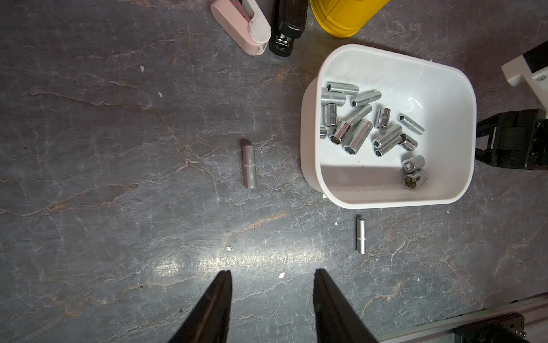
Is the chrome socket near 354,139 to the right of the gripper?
Yes
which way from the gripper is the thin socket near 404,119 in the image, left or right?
Right
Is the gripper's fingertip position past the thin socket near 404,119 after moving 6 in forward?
No
